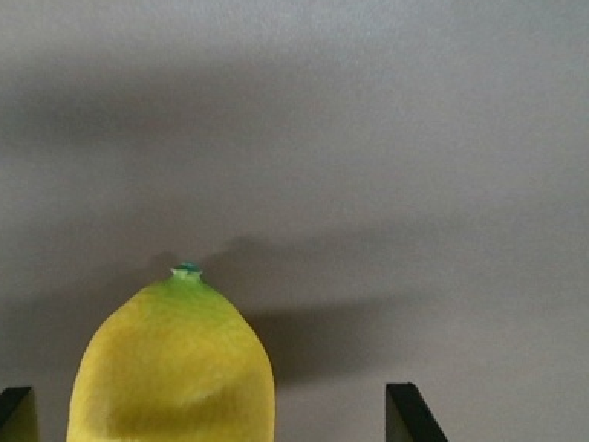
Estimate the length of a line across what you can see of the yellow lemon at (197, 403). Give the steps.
Real span ≈ 5.4 cm
Opposite edges: (71, 403), (273, 403)
Apparent span = 273 − 71 = 202 px
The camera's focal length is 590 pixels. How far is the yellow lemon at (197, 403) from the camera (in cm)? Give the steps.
Distance from the camera = focal length × real span ÷ apparent span = 590 × 5.4 ÷ 202 = 15.8 cm
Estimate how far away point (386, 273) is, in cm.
19.6
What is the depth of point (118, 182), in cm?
18.7
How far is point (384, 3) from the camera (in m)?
0.177
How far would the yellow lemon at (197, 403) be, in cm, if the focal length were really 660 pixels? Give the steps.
Distance from the camera = focal length × real span ÷ apparent span = 660 × 5.4 ÷ 202 = 17.6 cm
